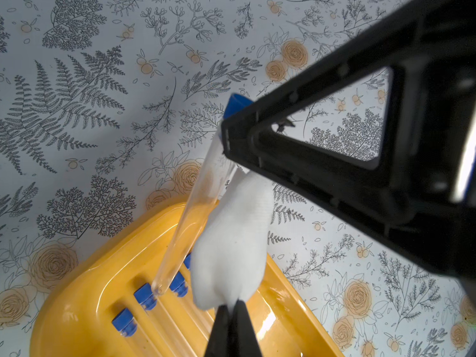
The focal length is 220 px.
How far is it from the fingertips to the yellow tray seen at (78, 346), in centimetres? Digits only.
Answer: 14.5
Across and up/down, how far is the test tube seen at (124, 323) from where the TCP is pointing, in centimetres? Digits only. Positive means right and down.
Answer: -9.1, 9.5
Forward distance along the gripper's axis, fingertips to the test tube seen at (124, 323), in centimetres? Digits only.
Answer: 5.5
